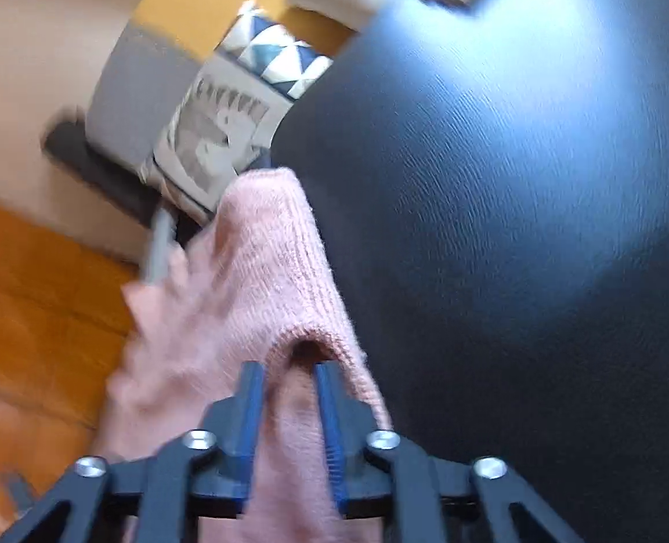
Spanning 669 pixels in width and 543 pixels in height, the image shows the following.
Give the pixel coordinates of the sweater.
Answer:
[262, 288]

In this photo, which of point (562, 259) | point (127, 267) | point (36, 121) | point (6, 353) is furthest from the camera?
point (127, 267)

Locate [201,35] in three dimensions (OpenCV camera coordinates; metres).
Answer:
(-0.291, -0.556, 0.667)

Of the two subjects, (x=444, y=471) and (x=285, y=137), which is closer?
(x=444, y=471)

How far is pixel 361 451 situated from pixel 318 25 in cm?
82.2

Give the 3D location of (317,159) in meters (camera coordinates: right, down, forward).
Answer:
(-0.012, -0.087, 0.271)

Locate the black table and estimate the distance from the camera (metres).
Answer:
[529,218], 0.122 metres

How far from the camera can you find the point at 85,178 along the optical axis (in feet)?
2.922

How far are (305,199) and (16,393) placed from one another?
1.016 meters

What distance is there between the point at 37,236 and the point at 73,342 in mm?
473

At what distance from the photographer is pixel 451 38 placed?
0.636 ft

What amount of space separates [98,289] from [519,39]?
1364mm

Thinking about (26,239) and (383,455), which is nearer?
(383,455)

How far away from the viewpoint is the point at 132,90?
0.727 meters

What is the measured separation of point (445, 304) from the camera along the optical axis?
13.9 centimetres

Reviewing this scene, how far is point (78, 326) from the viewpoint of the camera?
3.116 ft

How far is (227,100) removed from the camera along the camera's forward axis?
2.213 feet

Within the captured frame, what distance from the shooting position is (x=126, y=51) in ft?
2.195

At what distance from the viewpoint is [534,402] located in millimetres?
97
